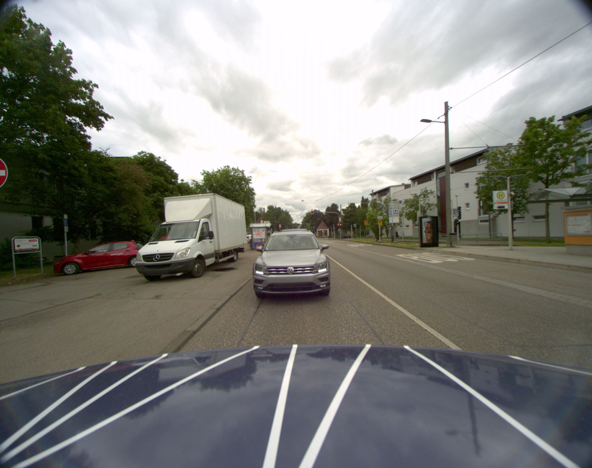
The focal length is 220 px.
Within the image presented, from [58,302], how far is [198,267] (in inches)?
142

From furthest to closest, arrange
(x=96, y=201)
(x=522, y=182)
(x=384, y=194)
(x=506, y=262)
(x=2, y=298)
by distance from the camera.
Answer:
(x=384, y=194)
(x=522, y=182)
(x=96, y=201)
(x=506, y=262)
(x=2, y=298)

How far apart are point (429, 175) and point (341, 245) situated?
2094 cm

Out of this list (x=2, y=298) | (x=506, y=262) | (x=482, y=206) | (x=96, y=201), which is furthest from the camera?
(x=482, y=206)

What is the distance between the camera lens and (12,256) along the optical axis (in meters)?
9.87

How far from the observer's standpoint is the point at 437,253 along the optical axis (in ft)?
44.4

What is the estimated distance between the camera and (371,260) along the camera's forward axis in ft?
41.5

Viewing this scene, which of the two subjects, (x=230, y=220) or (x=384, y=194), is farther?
(x=384, y=194)

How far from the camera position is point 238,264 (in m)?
11.9

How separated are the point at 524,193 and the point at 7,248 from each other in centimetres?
4046

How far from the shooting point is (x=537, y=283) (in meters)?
6.29

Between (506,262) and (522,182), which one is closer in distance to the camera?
(506,262)

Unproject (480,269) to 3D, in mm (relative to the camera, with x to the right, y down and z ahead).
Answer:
(7277, 1425, 8576)

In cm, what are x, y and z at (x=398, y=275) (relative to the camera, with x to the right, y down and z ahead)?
(384, 157, 812)

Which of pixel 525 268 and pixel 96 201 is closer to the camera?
pixel 525 268

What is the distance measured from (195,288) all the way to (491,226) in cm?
3321

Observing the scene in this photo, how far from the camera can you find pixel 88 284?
27.1ft

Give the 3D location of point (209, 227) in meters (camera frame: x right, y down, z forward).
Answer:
(-3.78, -0.29, 9.46)

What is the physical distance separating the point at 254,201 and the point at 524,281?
49621 millimetres

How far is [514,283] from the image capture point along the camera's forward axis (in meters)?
6.53

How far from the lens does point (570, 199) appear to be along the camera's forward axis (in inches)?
308

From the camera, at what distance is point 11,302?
605 centimetres

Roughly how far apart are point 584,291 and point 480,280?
6.81ft
